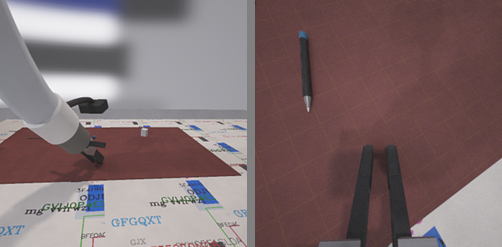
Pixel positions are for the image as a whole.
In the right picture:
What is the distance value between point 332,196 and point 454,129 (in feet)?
0.53

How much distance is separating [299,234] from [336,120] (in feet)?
0.37

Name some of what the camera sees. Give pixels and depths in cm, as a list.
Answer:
- pen (305, 69): 14.5 cm

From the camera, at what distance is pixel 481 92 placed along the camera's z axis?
0.16 meters

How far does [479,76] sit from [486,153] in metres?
0.11

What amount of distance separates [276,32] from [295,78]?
79mm

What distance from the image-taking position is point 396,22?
0.599 feet

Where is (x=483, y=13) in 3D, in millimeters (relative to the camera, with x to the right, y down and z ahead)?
(190, -199, 199)

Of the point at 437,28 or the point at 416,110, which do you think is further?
the point at 437,28

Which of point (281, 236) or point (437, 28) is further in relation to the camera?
point (437, 28)

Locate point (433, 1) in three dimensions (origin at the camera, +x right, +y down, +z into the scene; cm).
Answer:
(9.7, -21.5, 19.9)

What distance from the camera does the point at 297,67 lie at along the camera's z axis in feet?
0.51

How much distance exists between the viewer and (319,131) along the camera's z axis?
0.14 m

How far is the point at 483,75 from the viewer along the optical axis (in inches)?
6.55

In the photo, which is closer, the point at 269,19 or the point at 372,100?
the point at 372,100

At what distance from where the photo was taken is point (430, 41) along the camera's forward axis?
17.7cm

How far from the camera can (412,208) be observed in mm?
122

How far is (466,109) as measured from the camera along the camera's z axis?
5.99 inches
